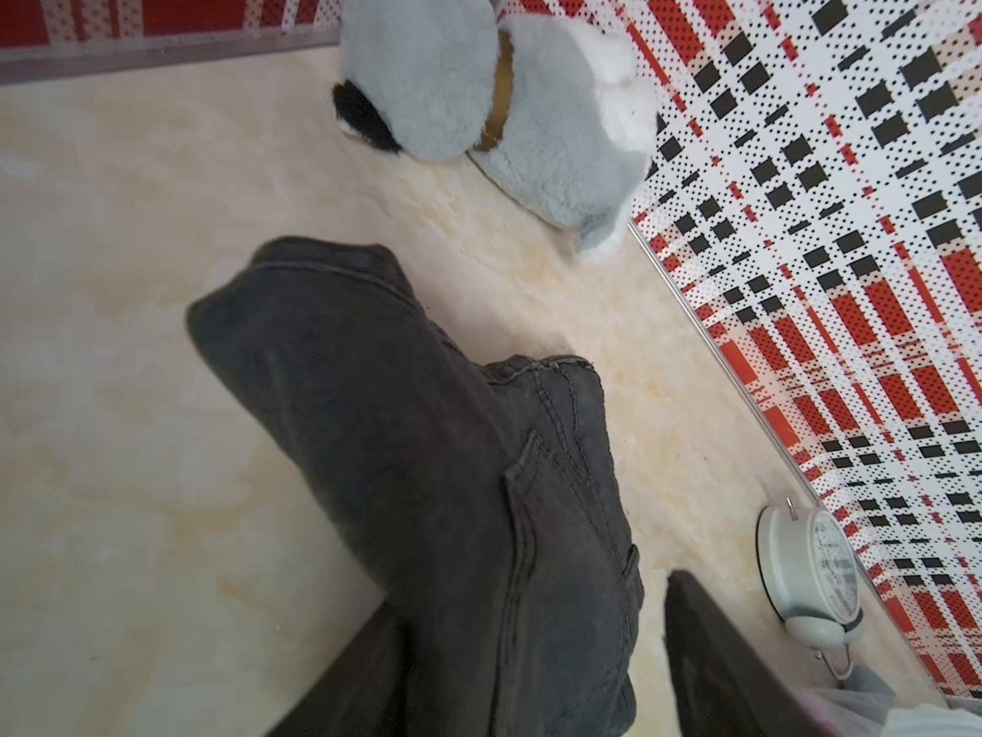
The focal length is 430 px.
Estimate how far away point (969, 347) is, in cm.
45.2
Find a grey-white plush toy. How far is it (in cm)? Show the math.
Position in the image: (497, 110)
Endpoints: (342, 46), (649, 162)
Size in the image = sqrt((649 - 342)**2 + (162 - 46)**2) = 328 px
True size ~ 22.6 cm
Depth = focal length * true size / size in the image = 430 * 22.6 / 328 = 29.6 cm
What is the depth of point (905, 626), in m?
0.680
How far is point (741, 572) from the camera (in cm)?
42.6
